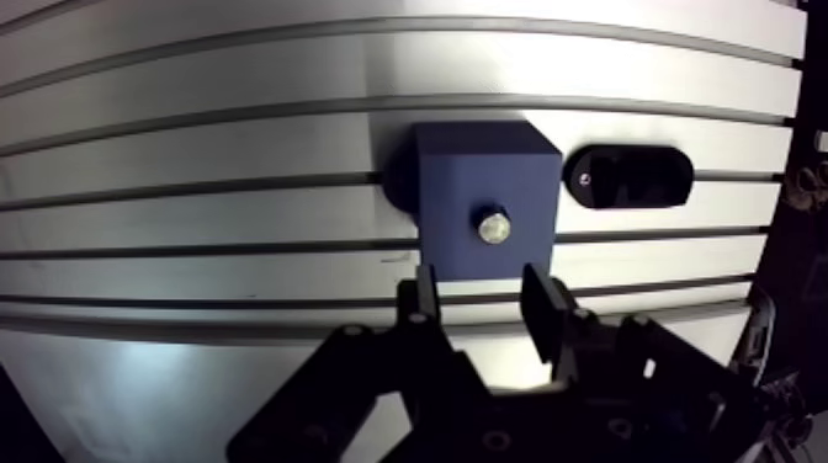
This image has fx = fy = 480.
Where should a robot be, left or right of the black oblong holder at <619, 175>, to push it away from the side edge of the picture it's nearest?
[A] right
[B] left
A
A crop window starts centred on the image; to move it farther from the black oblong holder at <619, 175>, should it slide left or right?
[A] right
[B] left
B
